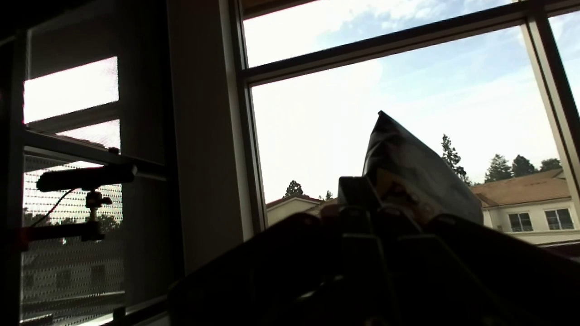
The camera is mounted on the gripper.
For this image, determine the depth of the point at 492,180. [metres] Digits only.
1.33

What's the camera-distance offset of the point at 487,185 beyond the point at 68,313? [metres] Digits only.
0.49

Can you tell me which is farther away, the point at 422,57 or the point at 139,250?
point at 422,57

